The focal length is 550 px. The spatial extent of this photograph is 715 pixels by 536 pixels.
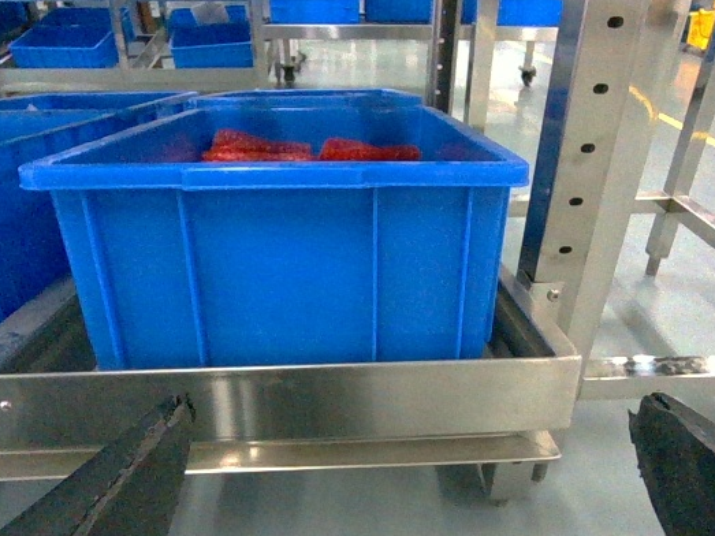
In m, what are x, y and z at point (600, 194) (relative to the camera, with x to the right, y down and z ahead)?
(0.220, -0.066, 0.498)

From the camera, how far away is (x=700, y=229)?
1.113 m

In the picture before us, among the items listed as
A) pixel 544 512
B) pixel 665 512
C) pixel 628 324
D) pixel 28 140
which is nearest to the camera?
pixel 665 512

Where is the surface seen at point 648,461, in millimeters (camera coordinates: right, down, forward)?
(52, 34, 96)

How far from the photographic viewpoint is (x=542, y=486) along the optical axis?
2.463 feet

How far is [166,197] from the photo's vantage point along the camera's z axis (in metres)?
0.374

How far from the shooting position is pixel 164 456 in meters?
0.086

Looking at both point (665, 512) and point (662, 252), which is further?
point (662, 252)

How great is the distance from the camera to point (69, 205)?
0.377 meters

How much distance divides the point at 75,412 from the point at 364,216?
25.9 cm

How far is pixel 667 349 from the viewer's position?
1.021 meters

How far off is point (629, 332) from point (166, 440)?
44.77 inches

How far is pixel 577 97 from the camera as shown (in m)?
0.454

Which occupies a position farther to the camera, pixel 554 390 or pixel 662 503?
pixel 554 390

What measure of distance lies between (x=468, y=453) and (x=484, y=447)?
1.5 centimetres

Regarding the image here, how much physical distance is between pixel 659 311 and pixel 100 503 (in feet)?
4.123

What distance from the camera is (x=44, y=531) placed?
0.213 ft

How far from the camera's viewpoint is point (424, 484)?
2.475 ft

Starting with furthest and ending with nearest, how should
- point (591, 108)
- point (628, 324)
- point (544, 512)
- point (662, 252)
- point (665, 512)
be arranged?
1. point (662, 252)
2. point (628, 324)
3. point (544, 512)
4. point (591, 108)
5. point (665, 512)

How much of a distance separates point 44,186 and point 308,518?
0.532 m

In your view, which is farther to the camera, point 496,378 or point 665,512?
point 496,378

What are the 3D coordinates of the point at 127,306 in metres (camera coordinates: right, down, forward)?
(-0.172, 0.029, 0.411)

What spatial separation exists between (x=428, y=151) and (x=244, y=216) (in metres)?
0.401
